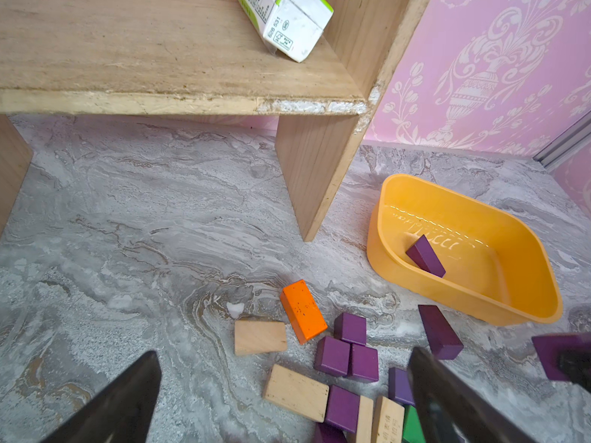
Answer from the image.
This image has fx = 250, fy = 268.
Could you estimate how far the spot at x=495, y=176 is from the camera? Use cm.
57.5 cm

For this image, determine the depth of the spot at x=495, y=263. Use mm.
428 mm

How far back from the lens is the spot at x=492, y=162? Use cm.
60.3 cm

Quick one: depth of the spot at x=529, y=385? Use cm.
33.5 cm

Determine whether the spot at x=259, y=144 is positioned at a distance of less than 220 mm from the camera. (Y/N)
N

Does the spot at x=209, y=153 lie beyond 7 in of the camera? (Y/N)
Y

